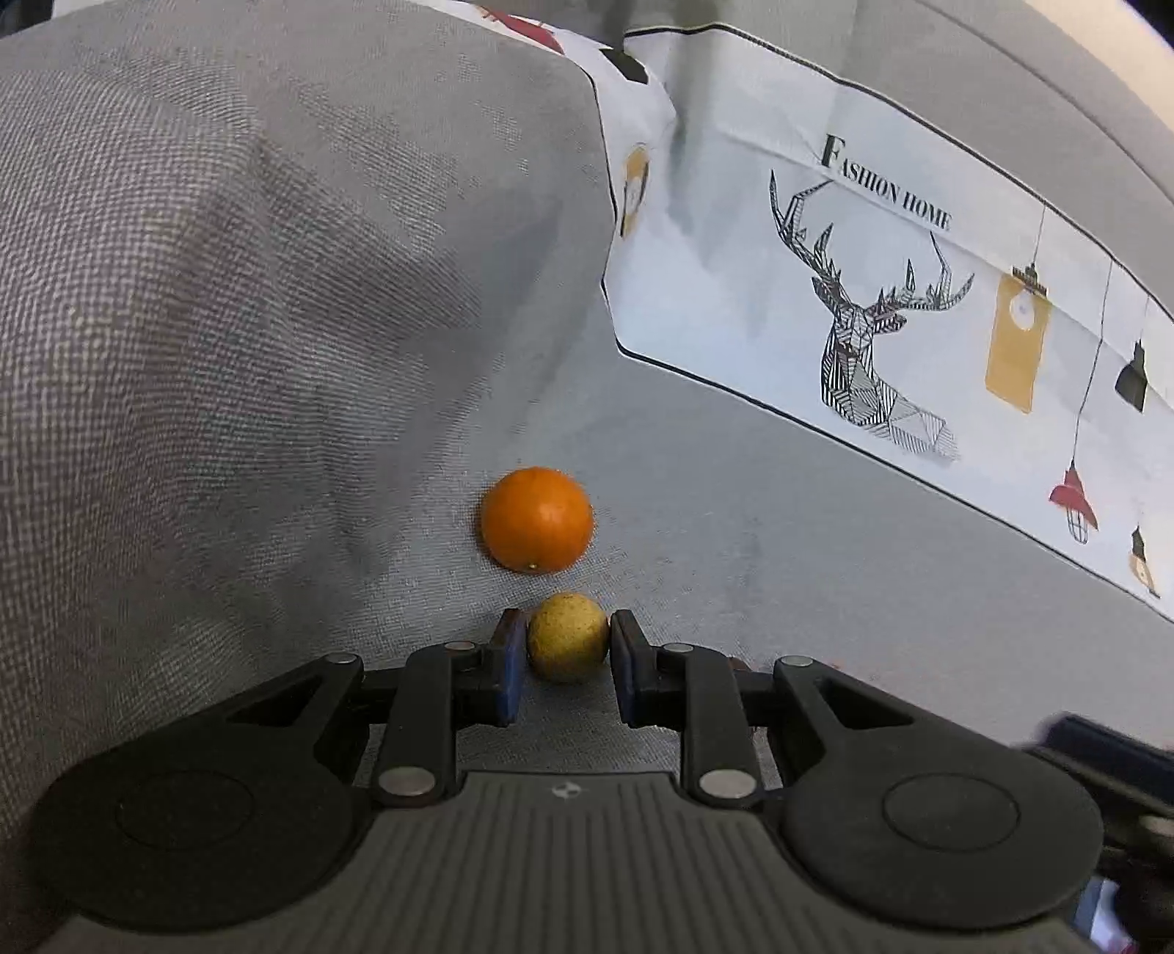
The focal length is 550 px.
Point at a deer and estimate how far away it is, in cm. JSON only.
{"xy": [866, 346], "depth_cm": 35.3}
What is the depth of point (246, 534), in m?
0.091
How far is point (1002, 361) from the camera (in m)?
0.337
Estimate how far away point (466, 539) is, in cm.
19.1
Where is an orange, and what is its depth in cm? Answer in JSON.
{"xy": [536, 519], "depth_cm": 17.8}
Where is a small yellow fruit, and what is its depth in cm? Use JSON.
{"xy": [567, 637], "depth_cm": 14.3}
